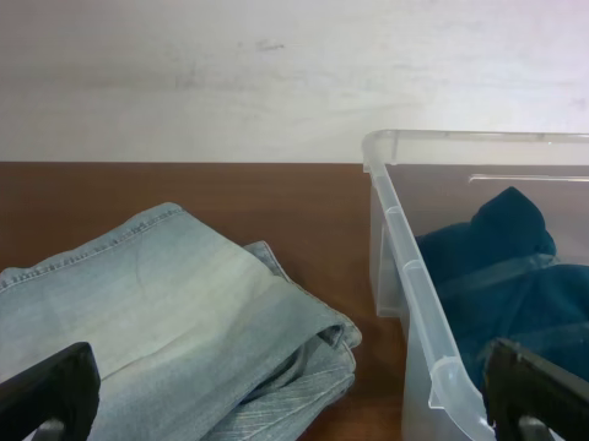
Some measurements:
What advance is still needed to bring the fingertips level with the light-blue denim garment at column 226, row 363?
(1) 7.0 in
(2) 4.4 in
(2)
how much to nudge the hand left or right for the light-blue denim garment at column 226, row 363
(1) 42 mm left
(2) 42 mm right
(1)
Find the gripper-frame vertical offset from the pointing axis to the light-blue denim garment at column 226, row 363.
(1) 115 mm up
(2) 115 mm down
(2)
